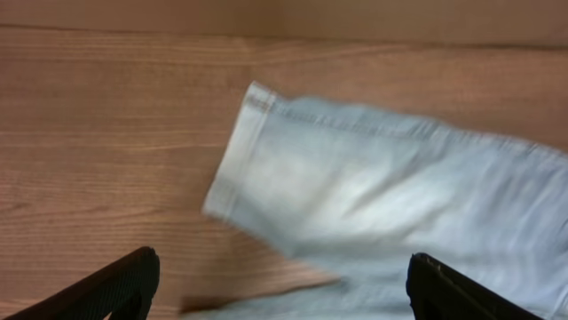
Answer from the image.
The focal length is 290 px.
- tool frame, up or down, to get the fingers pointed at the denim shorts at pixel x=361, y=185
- down
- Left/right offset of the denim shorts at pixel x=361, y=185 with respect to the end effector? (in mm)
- 105 mm right
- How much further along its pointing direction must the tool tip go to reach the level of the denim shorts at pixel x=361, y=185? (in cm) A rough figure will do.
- 27 cm
